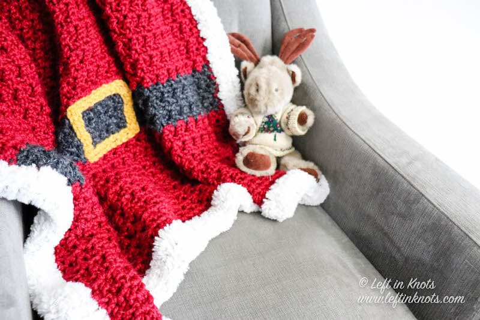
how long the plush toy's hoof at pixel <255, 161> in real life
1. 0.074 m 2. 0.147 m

1

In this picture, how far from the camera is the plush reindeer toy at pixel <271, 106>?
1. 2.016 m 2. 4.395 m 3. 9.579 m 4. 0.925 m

4

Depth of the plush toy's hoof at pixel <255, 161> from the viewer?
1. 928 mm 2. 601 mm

1

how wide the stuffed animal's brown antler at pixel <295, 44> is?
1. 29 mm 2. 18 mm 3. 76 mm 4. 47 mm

4

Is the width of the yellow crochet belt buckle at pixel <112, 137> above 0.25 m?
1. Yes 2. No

2

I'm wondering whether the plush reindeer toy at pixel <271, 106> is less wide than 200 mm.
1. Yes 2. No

1

